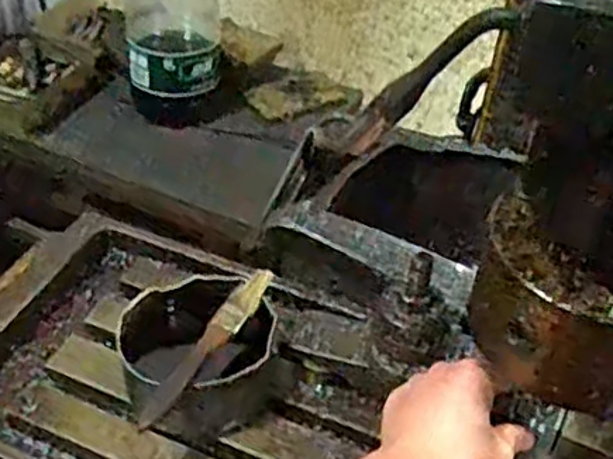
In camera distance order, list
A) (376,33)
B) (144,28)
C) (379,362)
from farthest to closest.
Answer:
(376,33) → (144,28) → (379,362)

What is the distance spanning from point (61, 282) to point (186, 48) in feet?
3.100

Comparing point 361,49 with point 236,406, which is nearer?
point 236,406

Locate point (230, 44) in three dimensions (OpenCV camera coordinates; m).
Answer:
(-0.157, -0.381, 1.682)

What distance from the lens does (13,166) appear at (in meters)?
1.538

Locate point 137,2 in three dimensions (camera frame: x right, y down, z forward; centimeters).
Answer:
(-31.6, -42.5, 152.3)

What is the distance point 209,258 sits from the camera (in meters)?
0.734

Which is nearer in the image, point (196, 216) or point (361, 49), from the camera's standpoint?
point (196, 216)

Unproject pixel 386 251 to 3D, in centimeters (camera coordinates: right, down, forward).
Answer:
(6.7, 1.8, 68.3)

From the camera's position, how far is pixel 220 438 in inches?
22.37

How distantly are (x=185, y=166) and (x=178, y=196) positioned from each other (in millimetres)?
63

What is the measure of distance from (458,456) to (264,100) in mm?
1248

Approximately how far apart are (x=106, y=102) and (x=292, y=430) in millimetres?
1213

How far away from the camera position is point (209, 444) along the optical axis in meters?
0.567

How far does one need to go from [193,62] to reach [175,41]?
5.2 cm

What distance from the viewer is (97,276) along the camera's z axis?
701 mm

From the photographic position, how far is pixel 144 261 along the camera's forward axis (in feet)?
2.343

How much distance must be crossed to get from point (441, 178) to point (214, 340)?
0.381 meters

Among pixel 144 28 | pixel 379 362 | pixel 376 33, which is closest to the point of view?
pixel 379 362

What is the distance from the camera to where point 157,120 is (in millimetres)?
1569

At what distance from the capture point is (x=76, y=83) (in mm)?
1650

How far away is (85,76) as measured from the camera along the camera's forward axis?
1652 millimetres
